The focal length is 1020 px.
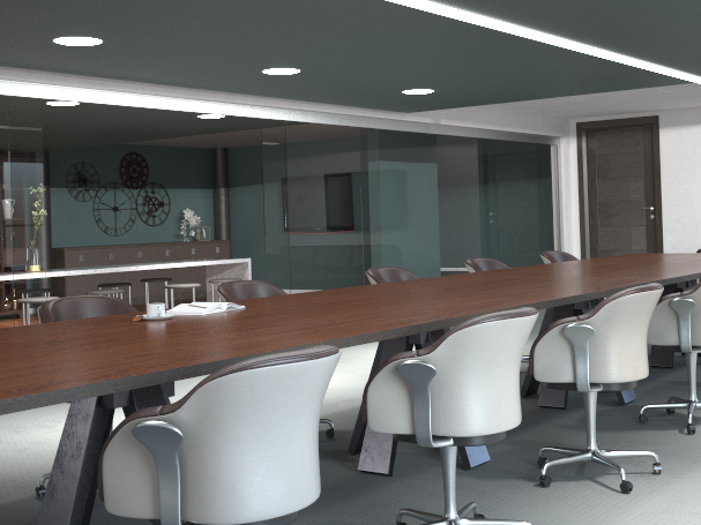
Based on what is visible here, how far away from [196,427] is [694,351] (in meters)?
3.22

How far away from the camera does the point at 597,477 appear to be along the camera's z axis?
4.04 meters

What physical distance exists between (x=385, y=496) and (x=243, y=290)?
5.22 feet

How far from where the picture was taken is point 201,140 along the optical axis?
14151mm

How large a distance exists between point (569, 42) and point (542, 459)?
2.62m

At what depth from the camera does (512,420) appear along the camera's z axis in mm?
3074

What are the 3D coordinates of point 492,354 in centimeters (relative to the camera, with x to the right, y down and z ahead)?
(42, 27, 299)

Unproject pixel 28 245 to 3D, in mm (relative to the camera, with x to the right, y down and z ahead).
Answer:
(-1996, -112, 6468)

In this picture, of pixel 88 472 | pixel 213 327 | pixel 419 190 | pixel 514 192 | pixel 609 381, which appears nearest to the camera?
pixel 88 472

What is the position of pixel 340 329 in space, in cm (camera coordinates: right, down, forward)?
(-3, 21, 319)

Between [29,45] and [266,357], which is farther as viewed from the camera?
[29,45]

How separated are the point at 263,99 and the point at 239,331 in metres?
5.00

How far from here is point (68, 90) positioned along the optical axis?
6.66m

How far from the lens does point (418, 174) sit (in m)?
9.85

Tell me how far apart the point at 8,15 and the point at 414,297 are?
89.0 inches

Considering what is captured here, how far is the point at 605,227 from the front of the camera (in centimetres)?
1210

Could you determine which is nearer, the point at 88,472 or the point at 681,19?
the point at 88,472

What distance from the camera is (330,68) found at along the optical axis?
6587mm

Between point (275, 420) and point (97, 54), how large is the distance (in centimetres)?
410

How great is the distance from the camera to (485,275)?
583cm

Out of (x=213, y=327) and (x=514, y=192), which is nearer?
(x=213, y=327)

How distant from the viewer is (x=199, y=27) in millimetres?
5089

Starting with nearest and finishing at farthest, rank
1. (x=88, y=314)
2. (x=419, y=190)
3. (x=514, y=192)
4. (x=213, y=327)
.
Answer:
(x=213, y=327)
(x=88, y=314)
(x=419, y=190)
(x=514, y=192)
